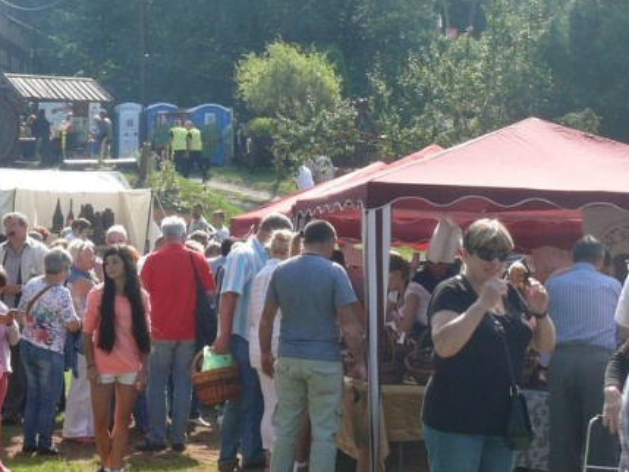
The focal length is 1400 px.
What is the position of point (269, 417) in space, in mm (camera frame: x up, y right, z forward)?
(-1232, -310, 9541)

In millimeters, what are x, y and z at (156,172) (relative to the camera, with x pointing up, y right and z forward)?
(1623, -4020, 35399)

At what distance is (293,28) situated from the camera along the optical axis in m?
54.5

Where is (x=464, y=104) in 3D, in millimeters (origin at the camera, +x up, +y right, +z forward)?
(3863, 4372, 41809)

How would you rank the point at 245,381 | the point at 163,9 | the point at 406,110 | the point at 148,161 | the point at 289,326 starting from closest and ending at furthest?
the point at 289,326
the point at 245,381
the point at 148,161
the point at 406,110
the point at 163,9

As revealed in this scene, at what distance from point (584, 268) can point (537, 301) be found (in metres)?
1.70

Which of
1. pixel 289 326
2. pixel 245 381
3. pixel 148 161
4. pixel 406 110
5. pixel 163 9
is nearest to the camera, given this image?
pixel 289 326

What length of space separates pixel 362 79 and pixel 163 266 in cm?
4501

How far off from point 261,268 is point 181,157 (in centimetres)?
2984

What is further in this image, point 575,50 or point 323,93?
point 575,50

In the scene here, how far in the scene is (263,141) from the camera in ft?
137

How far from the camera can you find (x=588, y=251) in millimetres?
8232

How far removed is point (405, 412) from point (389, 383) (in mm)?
539

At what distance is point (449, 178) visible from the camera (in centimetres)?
906

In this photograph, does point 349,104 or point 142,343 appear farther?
point 349,104

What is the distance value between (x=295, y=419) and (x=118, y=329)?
1320 mm

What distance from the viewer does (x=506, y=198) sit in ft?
29.1

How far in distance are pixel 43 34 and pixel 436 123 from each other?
881 inches

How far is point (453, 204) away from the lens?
906cm

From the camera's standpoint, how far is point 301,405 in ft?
27.2

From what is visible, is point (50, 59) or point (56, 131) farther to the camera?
point (50, 59)

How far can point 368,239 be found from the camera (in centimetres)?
901

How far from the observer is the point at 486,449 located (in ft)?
19.0
